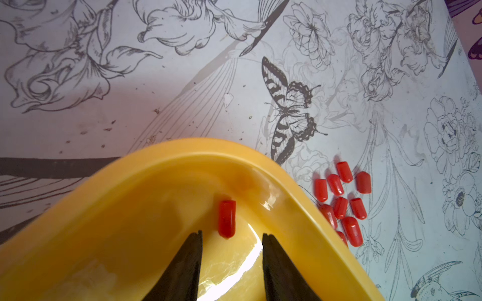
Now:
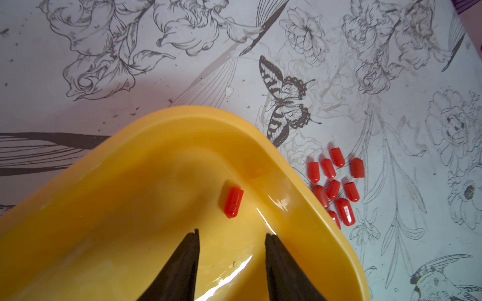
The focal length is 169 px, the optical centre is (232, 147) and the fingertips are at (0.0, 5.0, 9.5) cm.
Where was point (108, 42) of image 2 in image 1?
[71, 33]
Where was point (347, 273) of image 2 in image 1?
out of view
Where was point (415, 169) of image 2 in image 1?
[415, 179]
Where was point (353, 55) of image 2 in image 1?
[358, 59]
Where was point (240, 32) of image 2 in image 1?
[240, 28]
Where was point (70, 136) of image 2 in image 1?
[19, 161]
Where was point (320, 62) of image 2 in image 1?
[325, 66]
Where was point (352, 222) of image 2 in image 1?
[360, 242]
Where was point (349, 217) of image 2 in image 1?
[356, 237]
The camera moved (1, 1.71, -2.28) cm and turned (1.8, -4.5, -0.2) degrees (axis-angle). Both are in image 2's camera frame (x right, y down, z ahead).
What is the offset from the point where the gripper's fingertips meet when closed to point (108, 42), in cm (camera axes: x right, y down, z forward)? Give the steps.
Same point in image 1: (71, 33)
Lens distortion: small
Without the rotation = (71, 33) rotated by (-1.8, 4.5, 0.2) degrees = (98, 47)
Shift in x = 98 - 108 = -10 px
Pixels from centre = 98 - 232 = -134 px
Depth = (focal length × move right - pixels from centre × move ahead) / shift = (169 × 1 - (-134) × (-2.28)) / (-10) = (169 - 305.52) / (-10) = -136.52 / (-10) = 13.7 cm
Right of the camera ≈ -10.1 cm
Down from the camera ≈ -8.1 cm
From the fingertips = (right, down, depth) - fingertips = (-10.1, -8.1, 13.7) - (0.0, 5.0, 9.5) = (-10.1, -13.1, 4.2) cm
Between the fingers? no
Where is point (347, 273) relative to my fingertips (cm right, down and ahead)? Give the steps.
Same point in image 1: out of view, so can't triangulate
Depth ≈ 9.5 cm
Right of the camera ≈ 6.5 cm
Down from the camera ≈ 6.7 cm
From the fingertips = (right, down, depth) - fingertips = (6.5, 6.7, 9.5) - (0.0, 5.0, 9.5) = (6.5, 1.7, 0.0) cm
Between the fingers? no
